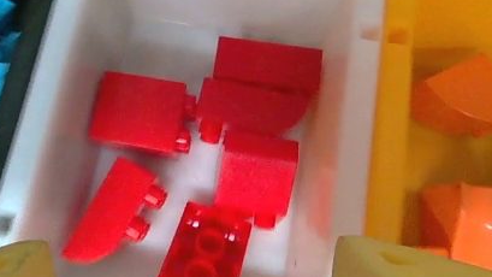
To line up with the orange lego @ x=468, y=99, the gripper should sidestep right.
Horizontal side of the orange-yellow bin @ x=452, y=10 where the fingertips appear: left
In this shot, the vertical image direction of the orange lego @ x=468, y=99 with respect to the orange-yellow bin @ x=452, y=10 is down.
